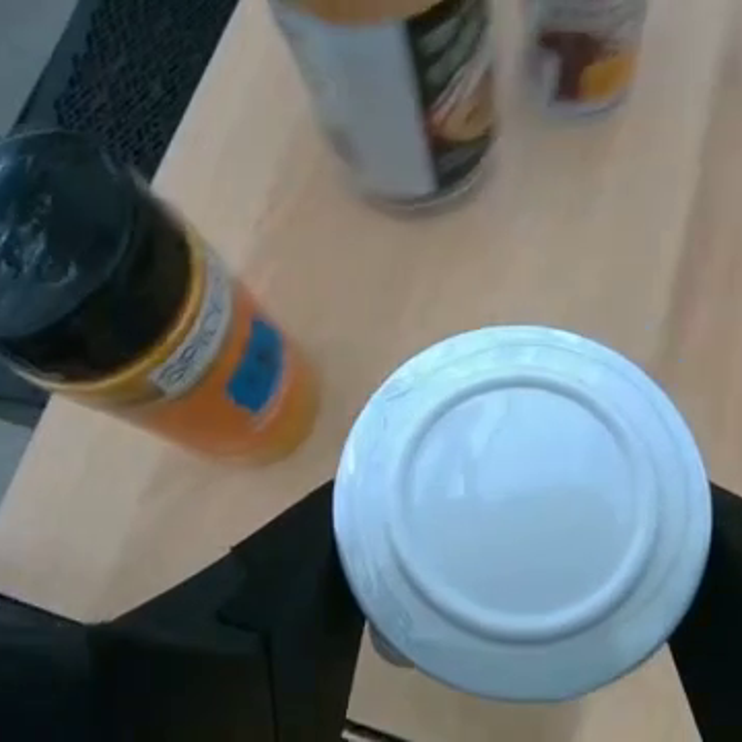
Suppose you trimmed away the left half of the picture. Would most of the dark-lidded orange jar seen at (64, 275) remain?
A. yes B. no
=> B. no
In a pixel editor, which arrow, left or right, would you hold to drag a marker placed on the dark-lidded orange jar seen at (64, 275) over to the white-lidded jar seen at (522, 512)?
A. left B. right
=> B. right
If the items were numbered upward starting from the bottom of the picture, which of the dark-lidded orange jar seen at (64, 275) or the white-lidded jar seen at (522, 512) gets the larger number?
A. the white-lidded jar B. the dark-lidded orange jar
=> B. the dark-lidded orange jar
